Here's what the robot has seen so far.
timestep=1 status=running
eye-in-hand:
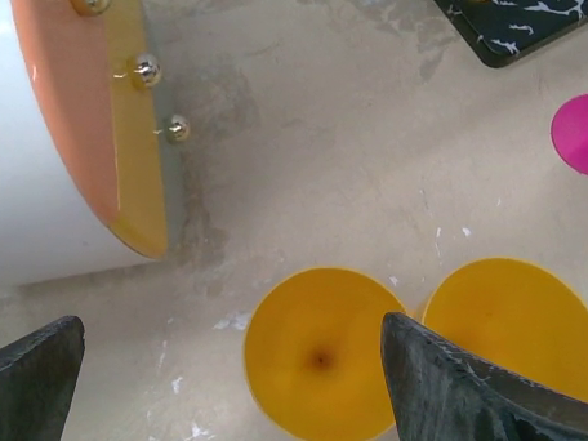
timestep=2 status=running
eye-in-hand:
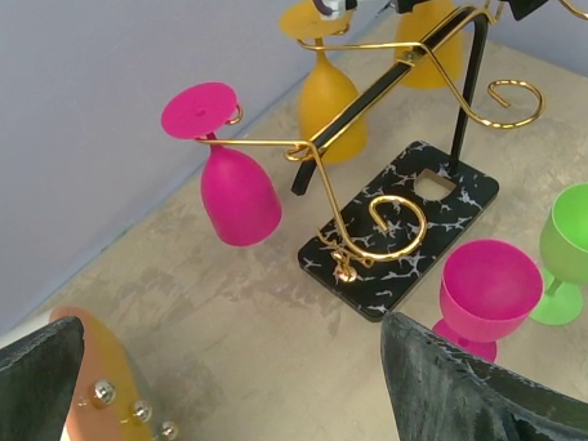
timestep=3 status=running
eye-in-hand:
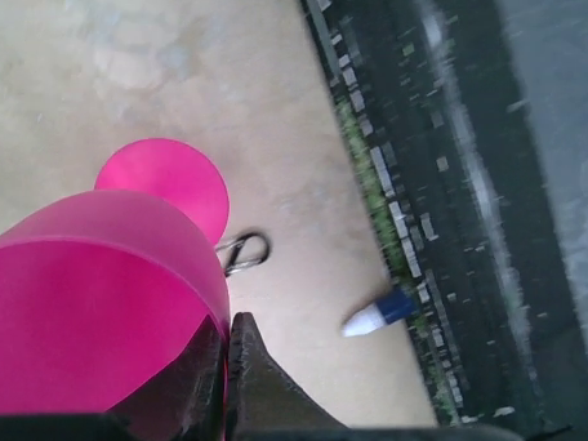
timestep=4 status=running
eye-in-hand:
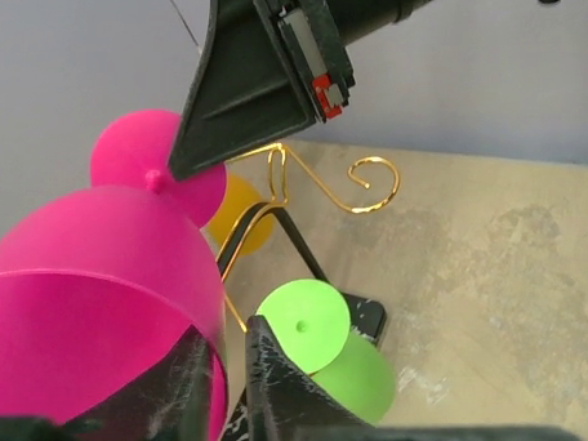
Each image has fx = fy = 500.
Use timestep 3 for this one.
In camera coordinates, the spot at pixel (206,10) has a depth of 31.3 cm.
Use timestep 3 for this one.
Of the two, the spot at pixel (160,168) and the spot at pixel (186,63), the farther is the spot at pixel (186,63).
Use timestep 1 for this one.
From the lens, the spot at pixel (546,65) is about 45.6 cm away.
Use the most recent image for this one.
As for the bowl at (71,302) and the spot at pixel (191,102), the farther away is the spot at pixel (191,102).
